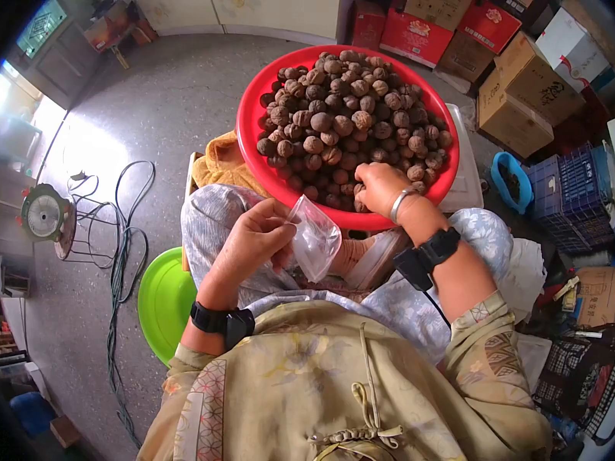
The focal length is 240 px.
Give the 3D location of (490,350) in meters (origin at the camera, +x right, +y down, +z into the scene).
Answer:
(0.224, 0.150, 0.199)

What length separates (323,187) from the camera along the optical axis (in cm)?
47.4

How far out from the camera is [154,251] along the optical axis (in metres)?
0.943

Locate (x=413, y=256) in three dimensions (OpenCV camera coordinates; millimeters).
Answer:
(148, 36, 307)

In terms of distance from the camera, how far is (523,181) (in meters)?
0.865

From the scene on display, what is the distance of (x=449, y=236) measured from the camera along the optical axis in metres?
0.279

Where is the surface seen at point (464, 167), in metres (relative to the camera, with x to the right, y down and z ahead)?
(0.479, -0.198, 0.594)

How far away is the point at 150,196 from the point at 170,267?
17.40 inches

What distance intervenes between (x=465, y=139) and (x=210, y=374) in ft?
2.805

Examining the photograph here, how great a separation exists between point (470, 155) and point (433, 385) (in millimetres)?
674

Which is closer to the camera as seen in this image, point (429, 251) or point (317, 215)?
point (429, 251)

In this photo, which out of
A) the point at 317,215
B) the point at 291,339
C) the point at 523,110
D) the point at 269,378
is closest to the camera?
the point at 269,378

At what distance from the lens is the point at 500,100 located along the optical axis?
0.707 metres

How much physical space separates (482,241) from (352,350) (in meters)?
0.264

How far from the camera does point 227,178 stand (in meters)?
0.546

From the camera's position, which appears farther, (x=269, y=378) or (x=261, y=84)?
(x=261, y=84)

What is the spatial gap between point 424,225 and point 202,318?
32.9 cm

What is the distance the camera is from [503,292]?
514 mm

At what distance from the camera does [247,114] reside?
441mm

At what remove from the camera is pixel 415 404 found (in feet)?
0.556

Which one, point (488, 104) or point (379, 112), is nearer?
point (379, 112)

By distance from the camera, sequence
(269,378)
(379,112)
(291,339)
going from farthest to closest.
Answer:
(379,112) > (291,339) > (269,378)

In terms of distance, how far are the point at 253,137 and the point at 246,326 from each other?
344 mm
